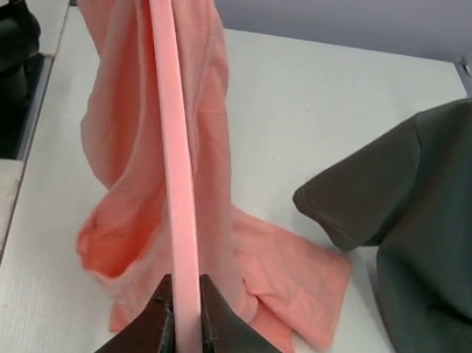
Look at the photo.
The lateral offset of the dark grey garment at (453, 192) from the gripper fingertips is 23.6 cm right.
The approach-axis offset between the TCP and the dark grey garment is 20.2 cm.
